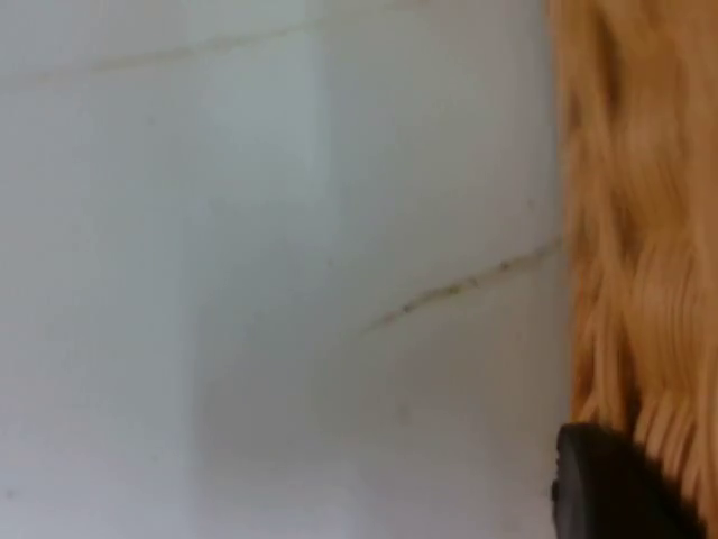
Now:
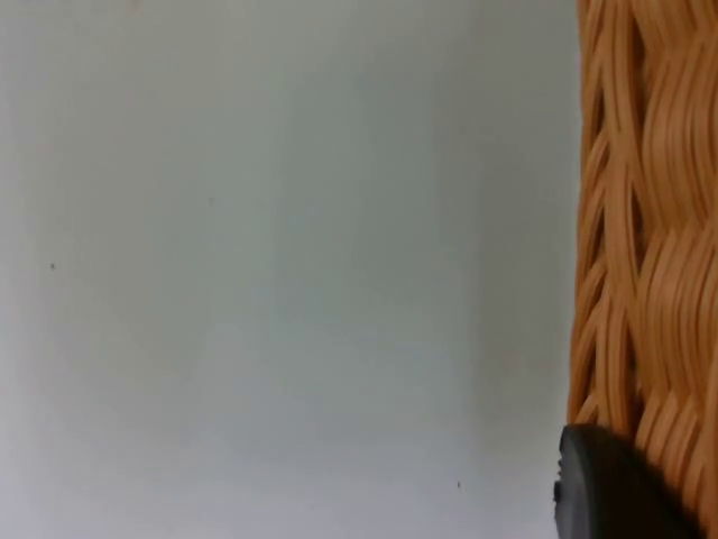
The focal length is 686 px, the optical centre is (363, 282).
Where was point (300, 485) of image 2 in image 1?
out of view
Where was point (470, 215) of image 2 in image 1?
out of view
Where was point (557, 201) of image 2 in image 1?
out of view
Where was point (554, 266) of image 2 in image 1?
out of view
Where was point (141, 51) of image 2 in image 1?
out of view
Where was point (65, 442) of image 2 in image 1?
out of view
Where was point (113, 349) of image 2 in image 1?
out of view
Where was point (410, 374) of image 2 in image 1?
out of view
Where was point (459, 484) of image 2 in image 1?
out of view
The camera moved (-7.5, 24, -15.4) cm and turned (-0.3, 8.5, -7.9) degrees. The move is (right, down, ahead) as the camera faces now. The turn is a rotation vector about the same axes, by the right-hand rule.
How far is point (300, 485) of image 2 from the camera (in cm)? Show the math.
Same point in image 1: out of view, so can't triangulate
Depth by eye ≈ 27.2 cm
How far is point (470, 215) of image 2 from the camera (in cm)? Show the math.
Same point in image 1: out of view, so can't triangulate
Depth by eye ≈ 29.4 cm
